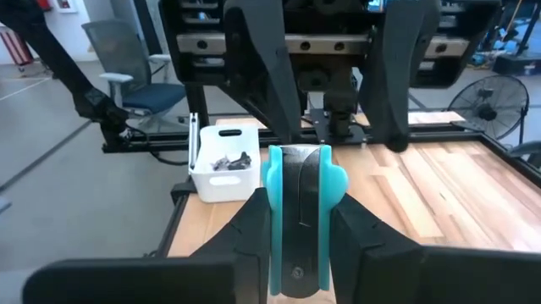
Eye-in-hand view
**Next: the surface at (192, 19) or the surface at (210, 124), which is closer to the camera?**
surface at (192, 19)

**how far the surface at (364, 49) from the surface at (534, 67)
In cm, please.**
505.3

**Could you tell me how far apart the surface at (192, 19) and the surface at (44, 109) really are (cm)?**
417.7

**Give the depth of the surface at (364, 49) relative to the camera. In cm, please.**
16.5

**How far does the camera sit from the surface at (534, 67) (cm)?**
368.3

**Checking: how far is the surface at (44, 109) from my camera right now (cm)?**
330.0

